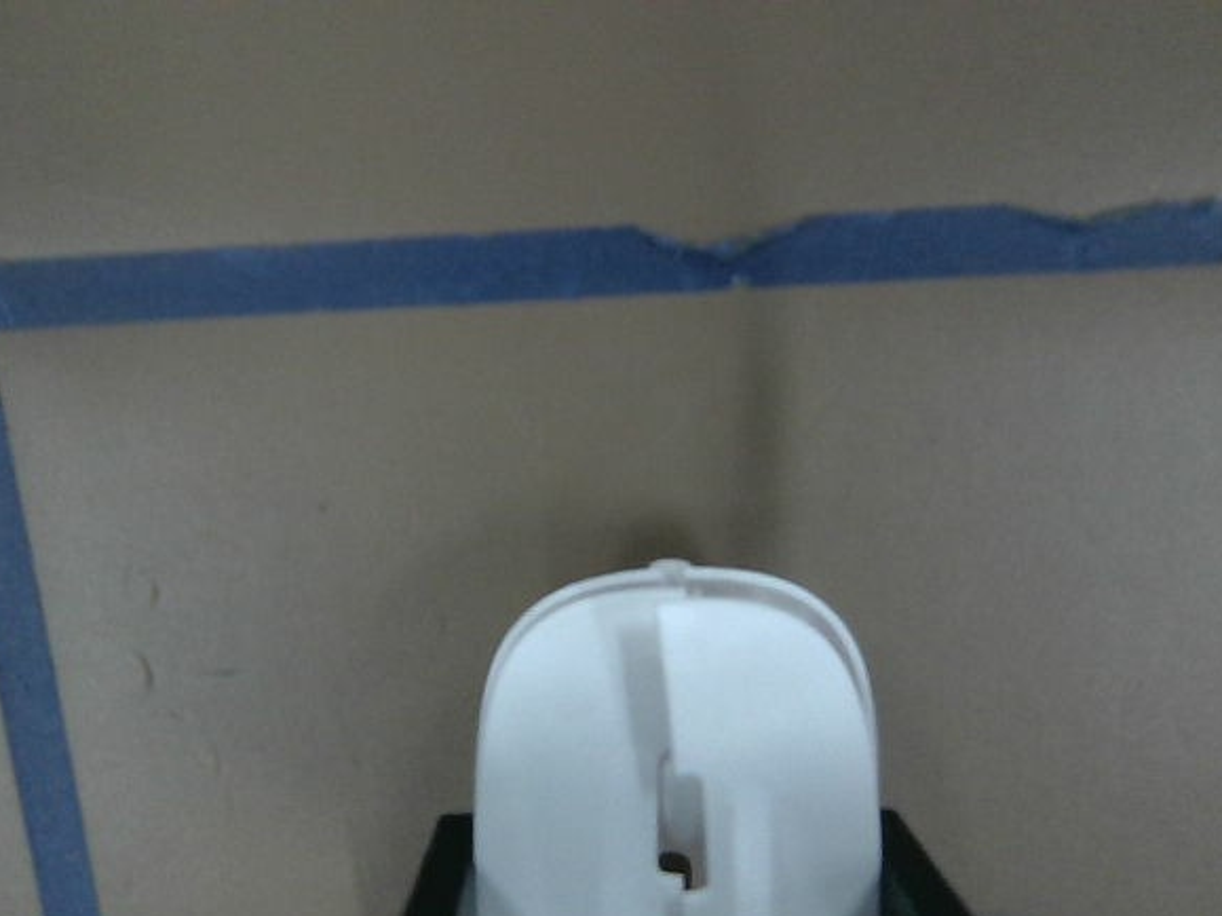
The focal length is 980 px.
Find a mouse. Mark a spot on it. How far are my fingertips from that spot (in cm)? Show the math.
Where the fingertips would meet: pixel (665, 860), depth ≈ 16.0 cm
Mouse: pixel (674, 784), depth ≈ 14.0 cm
Ahead = object depth − fingertip depth = 14.0 − 16.0 = -2.0 cm
Right of the fingertips ≈ 0.0 cm
Down from the fingertips ≈ -1.8 cm
Straight-line distance = √(ahead² + right² + down²) = √((-2.0)² + 0.0² + (-1.8)²) = 2.7 cm
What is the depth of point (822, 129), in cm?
13.9
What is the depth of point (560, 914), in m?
0.14
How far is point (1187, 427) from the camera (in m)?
0.15
